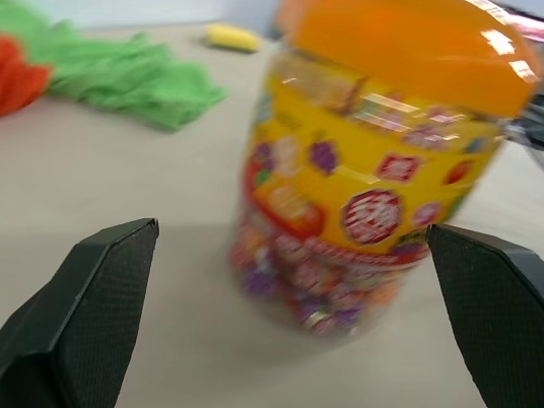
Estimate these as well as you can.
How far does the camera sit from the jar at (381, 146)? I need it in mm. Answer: It's roughly 180 mm from the lens.
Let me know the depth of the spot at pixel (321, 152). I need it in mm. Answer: Looks like 191 mm.
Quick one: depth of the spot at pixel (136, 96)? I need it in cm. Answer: It's roughly 45 cm from the lens.
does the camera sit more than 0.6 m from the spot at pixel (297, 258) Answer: no
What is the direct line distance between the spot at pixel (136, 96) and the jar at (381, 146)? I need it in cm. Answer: roughly 35 cm
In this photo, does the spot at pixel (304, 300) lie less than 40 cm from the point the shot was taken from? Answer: yes
